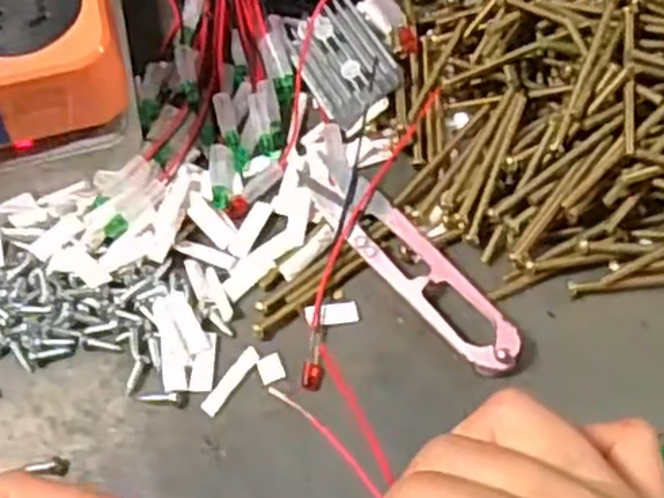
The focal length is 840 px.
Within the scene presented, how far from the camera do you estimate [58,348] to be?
0.289 metres

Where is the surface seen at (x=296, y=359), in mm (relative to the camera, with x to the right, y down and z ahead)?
(-12, 37, 282)

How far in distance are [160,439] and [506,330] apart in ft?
0.387

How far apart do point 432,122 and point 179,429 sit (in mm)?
146

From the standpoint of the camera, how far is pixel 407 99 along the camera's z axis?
1.055 ft

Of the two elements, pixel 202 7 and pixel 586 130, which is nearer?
pixel 586 130

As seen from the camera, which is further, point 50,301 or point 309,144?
point 309,144

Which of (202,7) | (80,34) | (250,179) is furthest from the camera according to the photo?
(202,7)

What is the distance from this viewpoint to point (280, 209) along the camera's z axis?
0.309 m

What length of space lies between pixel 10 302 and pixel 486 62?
19.4cm

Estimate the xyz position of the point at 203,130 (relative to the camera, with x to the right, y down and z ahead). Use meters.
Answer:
(-0.049, -0.045, 0.325)

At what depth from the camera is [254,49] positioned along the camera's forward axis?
341 millimetres

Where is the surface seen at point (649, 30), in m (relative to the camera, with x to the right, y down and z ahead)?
(0.115, -0.079, 0.303)

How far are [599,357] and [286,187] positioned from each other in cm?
12.6

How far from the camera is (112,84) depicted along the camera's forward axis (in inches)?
11.28

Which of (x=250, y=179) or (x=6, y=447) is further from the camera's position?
(x=250, y=179)

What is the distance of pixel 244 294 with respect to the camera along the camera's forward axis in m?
0.295

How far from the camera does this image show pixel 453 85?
1.040ft

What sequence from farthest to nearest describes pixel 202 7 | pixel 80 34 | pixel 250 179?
1. pixel 202 7
2. pixel 250 179
3. pixel 80 34

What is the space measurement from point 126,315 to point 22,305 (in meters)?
0.038

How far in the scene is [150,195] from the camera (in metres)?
0.305

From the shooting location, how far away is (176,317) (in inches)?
11.32

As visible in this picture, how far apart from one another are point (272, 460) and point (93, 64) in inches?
5.53
